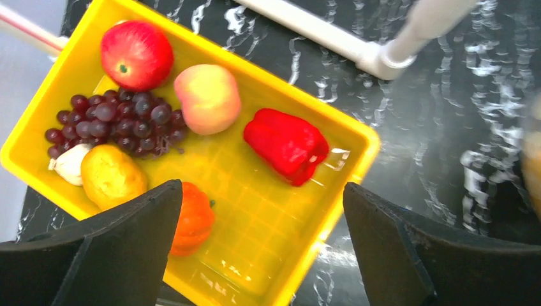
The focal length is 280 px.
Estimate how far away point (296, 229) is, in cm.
33.3
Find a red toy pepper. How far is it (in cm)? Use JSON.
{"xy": [286, 140], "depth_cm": 28.0}
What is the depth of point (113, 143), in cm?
32.2
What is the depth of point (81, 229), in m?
0.083
